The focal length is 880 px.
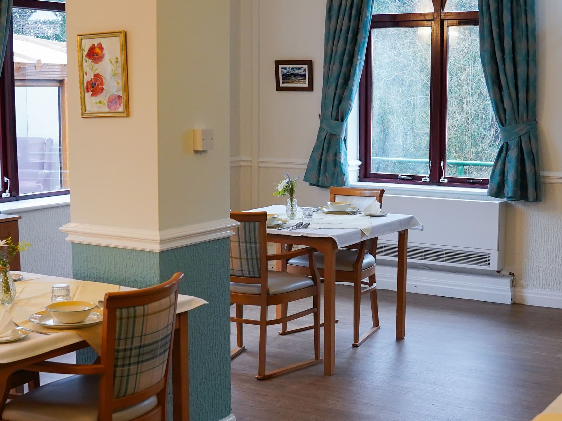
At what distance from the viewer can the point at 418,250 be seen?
23.7 feet

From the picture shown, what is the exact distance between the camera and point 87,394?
3.14 metres

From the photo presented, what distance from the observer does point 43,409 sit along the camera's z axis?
3040 mm

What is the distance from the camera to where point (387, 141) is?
24.9 ft

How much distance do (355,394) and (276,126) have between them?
11.8 feet

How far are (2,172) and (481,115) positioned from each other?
3.69 m

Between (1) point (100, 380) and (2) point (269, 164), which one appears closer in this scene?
(1) point (100, 380)

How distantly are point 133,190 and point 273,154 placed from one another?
4270 millimetres

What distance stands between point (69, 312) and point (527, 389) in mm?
2794

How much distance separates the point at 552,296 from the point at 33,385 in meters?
4.30

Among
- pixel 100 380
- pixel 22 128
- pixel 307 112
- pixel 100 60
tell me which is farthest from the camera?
pixel 307 112

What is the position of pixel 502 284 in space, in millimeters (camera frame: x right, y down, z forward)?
(1757, 592, 6912)

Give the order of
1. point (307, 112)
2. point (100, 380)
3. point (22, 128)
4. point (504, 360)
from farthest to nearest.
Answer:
point (307, 112), point (22, 128), point (504, 360), point (100, 380)

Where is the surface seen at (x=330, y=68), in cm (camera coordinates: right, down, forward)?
(42, -119, 737)

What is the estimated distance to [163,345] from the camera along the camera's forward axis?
10.3 ft

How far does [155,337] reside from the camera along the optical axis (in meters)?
3.06

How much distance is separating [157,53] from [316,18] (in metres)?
4.17

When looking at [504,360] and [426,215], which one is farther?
[426,215]

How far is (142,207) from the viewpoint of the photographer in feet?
12.2

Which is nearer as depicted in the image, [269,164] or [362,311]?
[362,311]

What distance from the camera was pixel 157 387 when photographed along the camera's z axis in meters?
3.19

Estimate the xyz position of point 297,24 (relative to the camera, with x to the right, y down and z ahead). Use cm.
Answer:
(15, -162, 766)

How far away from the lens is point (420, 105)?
737 cm
